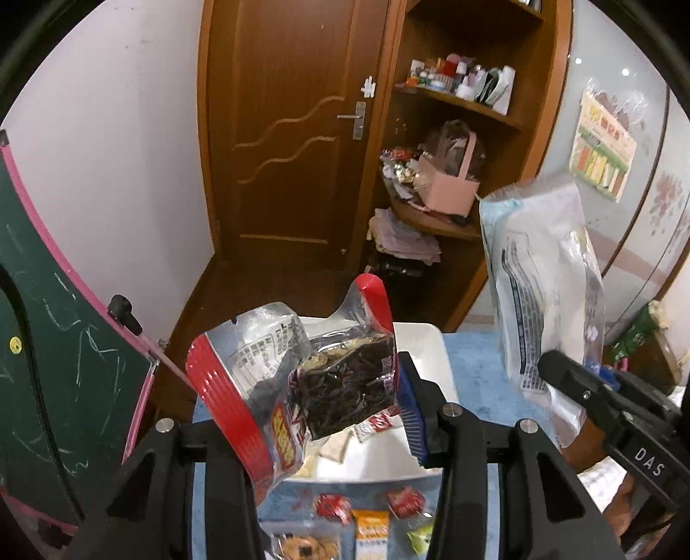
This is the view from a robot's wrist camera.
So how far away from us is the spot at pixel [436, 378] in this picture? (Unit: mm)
399 millimeters
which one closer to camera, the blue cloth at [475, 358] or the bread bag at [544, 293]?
The bread bag
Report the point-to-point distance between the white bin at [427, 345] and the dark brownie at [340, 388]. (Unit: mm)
385 millimeters
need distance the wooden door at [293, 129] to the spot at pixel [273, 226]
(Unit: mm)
575 millimeters
